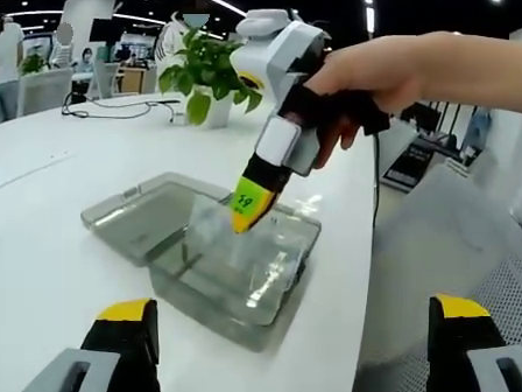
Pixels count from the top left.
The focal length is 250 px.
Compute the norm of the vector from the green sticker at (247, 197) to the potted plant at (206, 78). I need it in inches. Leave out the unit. 22.1
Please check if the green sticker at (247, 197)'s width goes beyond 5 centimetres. Nope.
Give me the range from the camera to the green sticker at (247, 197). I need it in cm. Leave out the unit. 18.3
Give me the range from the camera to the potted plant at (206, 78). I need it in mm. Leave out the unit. 598
